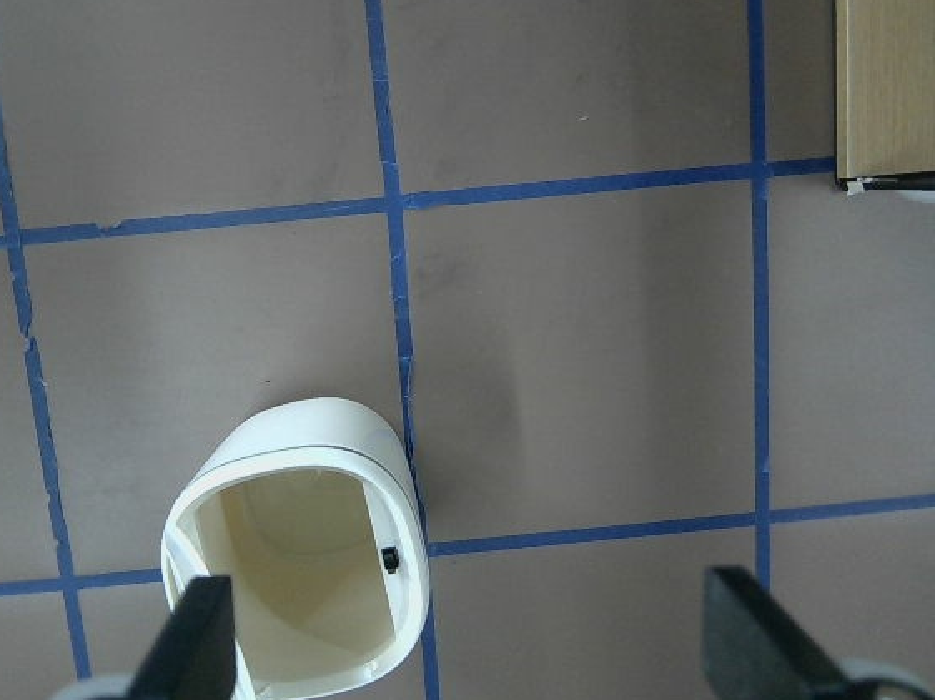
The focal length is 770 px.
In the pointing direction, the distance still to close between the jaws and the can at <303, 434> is 25 centimetres.
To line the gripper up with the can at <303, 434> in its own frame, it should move 7 centimetres left and 3 centimetres down.
